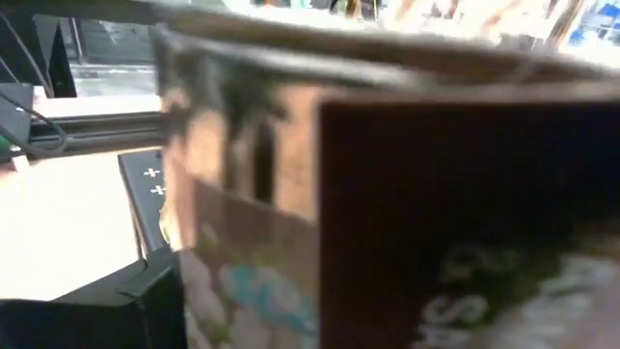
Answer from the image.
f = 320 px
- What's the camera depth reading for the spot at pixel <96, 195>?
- About 13.2 in
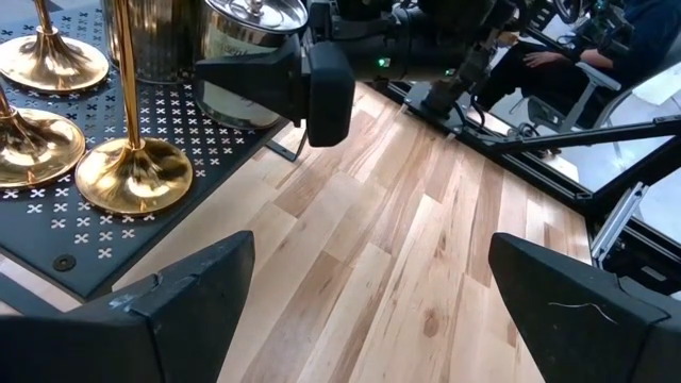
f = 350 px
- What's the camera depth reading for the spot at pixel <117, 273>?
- About 7.4 in
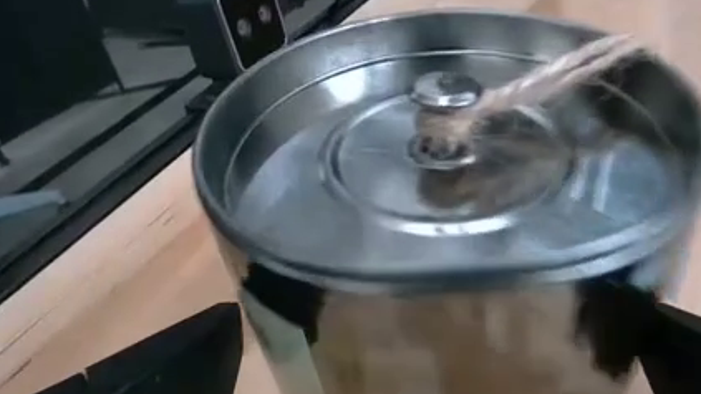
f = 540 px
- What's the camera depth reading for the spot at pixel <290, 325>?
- About 3.1 in
